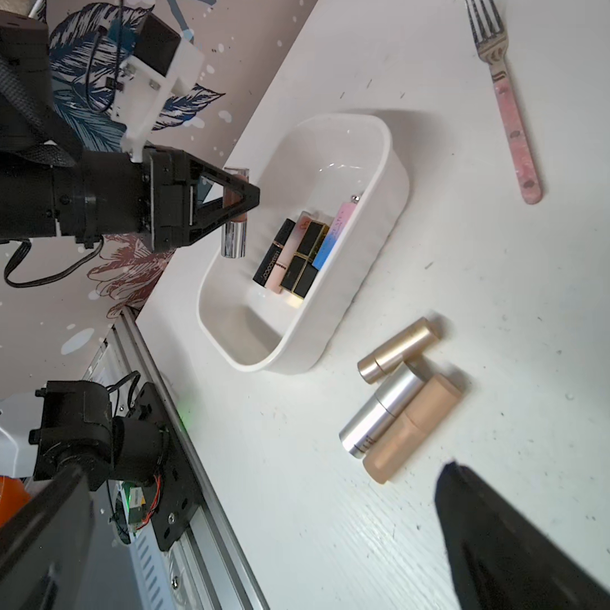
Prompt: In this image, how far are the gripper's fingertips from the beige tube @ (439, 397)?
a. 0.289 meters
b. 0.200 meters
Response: b

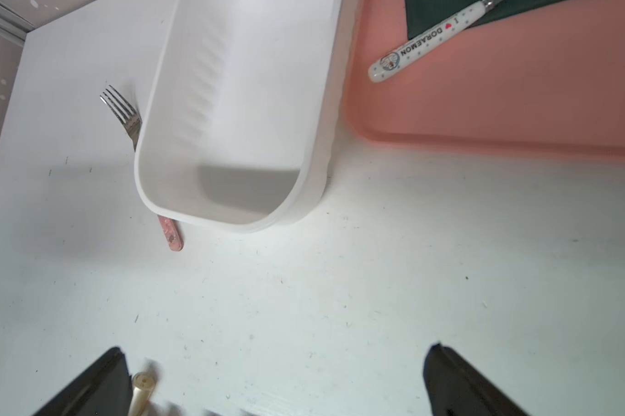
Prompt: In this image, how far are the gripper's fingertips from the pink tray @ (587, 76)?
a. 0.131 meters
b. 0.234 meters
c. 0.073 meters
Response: b

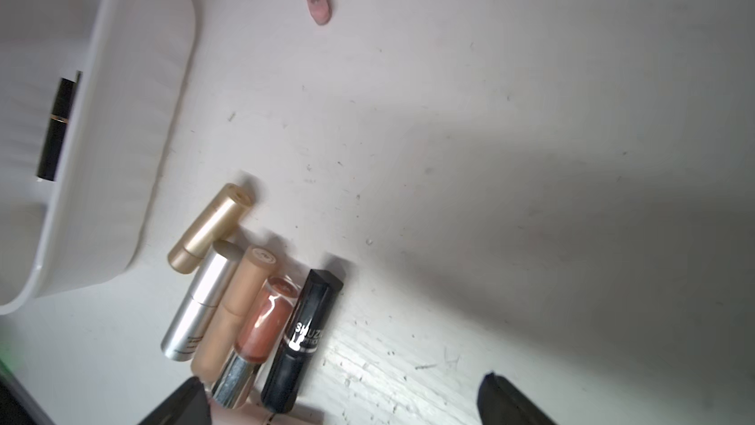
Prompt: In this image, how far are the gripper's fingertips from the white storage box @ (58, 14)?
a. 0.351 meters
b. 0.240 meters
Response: a

